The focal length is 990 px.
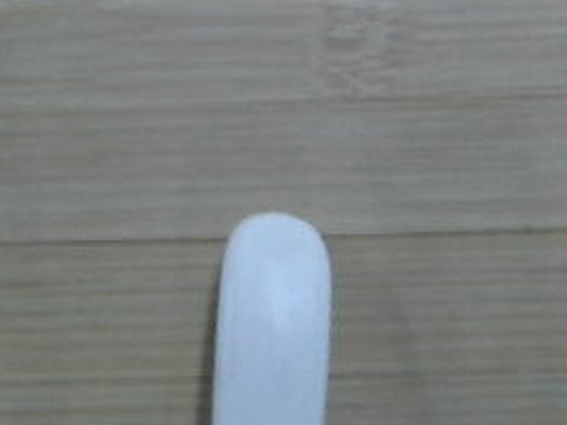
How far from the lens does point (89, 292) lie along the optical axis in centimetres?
16.2

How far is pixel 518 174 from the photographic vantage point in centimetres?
16.8

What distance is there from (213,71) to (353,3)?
26mm

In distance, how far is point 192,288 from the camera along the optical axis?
0.164 meters

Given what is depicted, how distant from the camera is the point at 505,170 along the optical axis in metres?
0.168

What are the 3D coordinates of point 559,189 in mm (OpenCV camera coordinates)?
(45, -4, 169)

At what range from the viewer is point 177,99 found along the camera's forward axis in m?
0.163

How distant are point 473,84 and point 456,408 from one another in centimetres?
5.3

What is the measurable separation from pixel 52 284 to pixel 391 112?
6.3 cm

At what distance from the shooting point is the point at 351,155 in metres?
0.166

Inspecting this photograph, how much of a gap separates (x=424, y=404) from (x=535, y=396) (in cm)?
1.8

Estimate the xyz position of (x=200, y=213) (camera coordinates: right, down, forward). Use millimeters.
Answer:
(-14, 0, 164)

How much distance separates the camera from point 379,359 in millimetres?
167

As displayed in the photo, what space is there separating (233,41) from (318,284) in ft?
0.139

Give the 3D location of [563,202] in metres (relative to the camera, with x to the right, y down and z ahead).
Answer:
(0.046, -0.002, 0.169)

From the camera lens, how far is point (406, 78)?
0.166 m

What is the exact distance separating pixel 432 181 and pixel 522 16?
32 millimetres

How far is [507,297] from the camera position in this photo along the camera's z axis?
0.169 m
